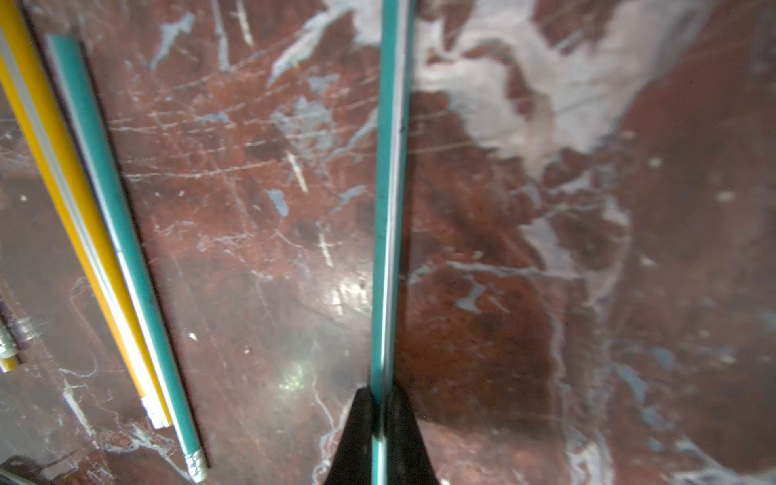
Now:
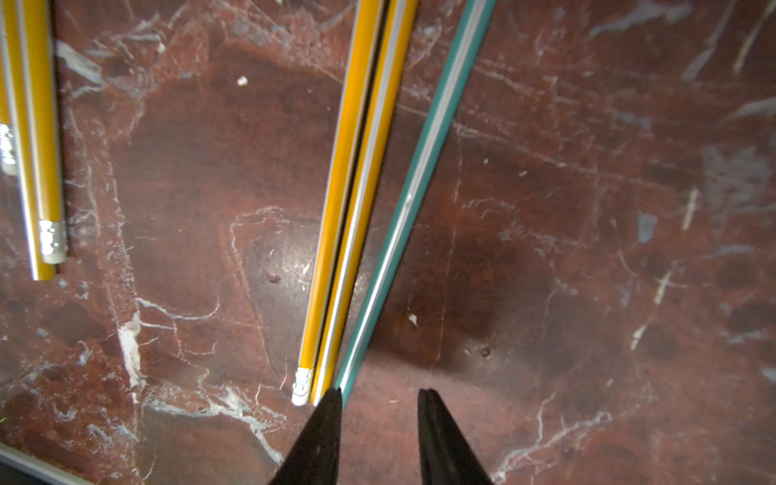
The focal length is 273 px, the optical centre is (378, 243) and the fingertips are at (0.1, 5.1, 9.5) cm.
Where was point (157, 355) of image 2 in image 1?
[89, 408]
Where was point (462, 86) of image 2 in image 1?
[106, 145]
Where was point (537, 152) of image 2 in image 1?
[179, 172]
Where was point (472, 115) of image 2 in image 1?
[131, 164]
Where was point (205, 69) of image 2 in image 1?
[5, 198]
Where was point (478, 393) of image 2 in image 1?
[269, 387]
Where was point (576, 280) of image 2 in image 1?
[265, 266]
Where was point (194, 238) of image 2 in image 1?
[60, 315]
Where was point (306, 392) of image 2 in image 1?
[162, 414]
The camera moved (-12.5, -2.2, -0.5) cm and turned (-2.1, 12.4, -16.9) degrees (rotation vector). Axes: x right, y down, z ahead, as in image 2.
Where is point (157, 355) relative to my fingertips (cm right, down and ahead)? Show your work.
Same point in image 1: (89, 408)
Lens distortion: small
With the camera's turn undone = (89, 408) rotated by (2.1, -12.4, 16.9) degrees = (-122, 319)
Shift in x = -122 - 157 = -279 px
Pixels from centre = -122 - 378 = -500 px
Depth = (focal length * move right - pixels from centre * move ahead) / shift = (273 * (-12.5) - (-500) * (-0.5)) / (-279) = (-3412.5 - 250) / (-279) = -3662.5 / (-279) = 13.1 cm
Right of the camera: about -10.6 cm
Down from the camera: about 5.0 cm
From the fingertips = (right, down, depth) - fingertips = (-10.6, 5.0, 13.1) - (0.1, 5.1, 9.5) = (-10.7, -0.1, 3.6) cm
Between the fingers? no
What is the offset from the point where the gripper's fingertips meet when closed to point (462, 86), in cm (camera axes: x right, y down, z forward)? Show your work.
Same point in image 1: (106, 145)
Lens distortion: small
With the camera's turn undone = (106, 145) rotated by (2.1, -12.4, 16.9) degrees = (7, -7)
Shift in x = 7 - 462 = -455 px
Pixels from centre = 7 - 378 = -371 px
Depth = (focal length * move right - pixels from centre * move ahead) / shift = (273 * (-12.5) - (-371) * (-0.5)) / (-455) = (-3412.5 - 185.5) / (-455) = -3598 / (-455) = 7.9 cm
Right of the camera: about 2.4 cm
Down from the camera: about -4.3 cm
From the fingertips = (right, down, depth) - fingertips = (2.4, -4.3, 7.9) - (0.1, 5.1, 9.5) = (2.3, -9.4, -1.6) cm
Between the fingers? no
